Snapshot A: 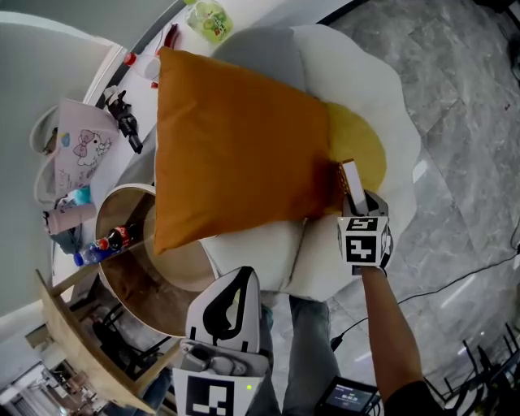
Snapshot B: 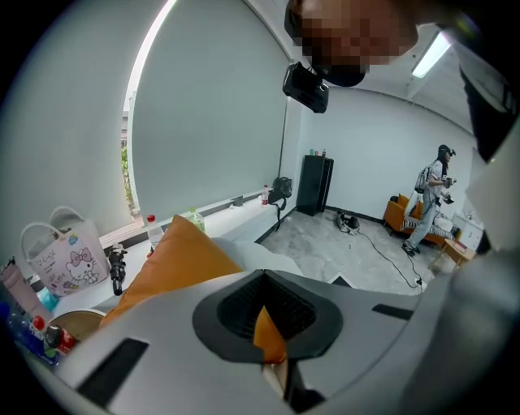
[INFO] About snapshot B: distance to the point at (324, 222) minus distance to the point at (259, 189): 0.44 metres
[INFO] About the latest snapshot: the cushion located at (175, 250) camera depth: 0.25 metres
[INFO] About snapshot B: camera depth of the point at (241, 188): 1.10 metres
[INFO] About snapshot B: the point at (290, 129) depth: 1.53 metres
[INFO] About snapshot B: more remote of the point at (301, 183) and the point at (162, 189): The point at (301, 183)
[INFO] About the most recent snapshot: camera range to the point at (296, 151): 1.59 metres
